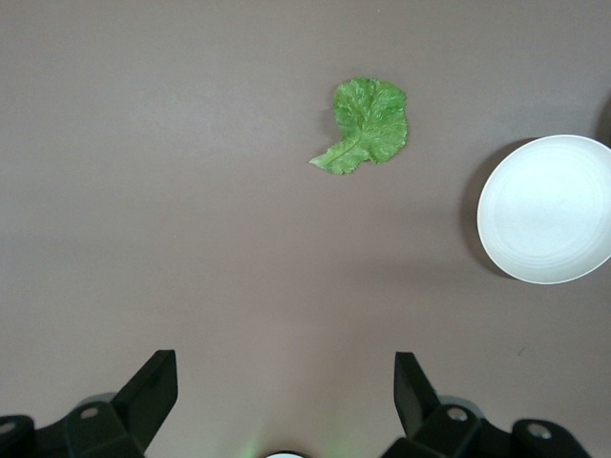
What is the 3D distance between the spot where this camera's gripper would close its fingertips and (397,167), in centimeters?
47.2

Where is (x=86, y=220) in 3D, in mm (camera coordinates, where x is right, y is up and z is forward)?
(-379, 21, 627)

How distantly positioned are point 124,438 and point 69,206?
65.1 cm

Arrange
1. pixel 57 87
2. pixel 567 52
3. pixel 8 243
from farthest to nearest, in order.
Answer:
pixel 8 243, pixel 57 87, pixel 567 52

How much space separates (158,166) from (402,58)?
41.7 cm

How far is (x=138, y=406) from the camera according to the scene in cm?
11.9

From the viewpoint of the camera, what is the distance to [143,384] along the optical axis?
123 mm

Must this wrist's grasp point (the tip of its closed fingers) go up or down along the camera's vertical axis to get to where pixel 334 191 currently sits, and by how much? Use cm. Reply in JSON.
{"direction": "up", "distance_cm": 12.9}

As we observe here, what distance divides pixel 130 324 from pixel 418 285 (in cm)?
51.2

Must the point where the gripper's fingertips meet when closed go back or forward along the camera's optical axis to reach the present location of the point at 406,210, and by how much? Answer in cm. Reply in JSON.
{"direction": "forward", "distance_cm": 42.8}

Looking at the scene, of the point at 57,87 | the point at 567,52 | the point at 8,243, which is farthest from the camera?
the point at 8,243

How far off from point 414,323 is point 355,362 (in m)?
0.124

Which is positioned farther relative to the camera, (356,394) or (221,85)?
(356,394)

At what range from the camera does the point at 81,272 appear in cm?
64.7

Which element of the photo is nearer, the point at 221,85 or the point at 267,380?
the point at 221,85

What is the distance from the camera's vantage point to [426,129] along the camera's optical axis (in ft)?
1.857

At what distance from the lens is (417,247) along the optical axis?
23.76 inches

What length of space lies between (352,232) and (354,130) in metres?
0.161

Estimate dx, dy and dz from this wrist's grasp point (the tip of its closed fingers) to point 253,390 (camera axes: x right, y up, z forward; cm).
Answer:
(-9.0, -22.6, 51.0)

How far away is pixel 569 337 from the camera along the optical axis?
2.028 feet

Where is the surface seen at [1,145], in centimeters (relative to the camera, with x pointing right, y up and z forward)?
(-50.9, 14.5, 60.9)

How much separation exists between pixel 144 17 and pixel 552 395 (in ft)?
2.998

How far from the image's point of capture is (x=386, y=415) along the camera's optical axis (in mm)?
666

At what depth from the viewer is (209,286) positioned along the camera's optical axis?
0.638 metres

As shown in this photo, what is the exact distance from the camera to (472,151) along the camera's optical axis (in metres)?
0.568

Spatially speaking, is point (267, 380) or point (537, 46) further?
point (267, 380)

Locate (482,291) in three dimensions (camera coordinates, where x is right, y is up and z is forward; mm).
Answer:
(289, -97, 611)
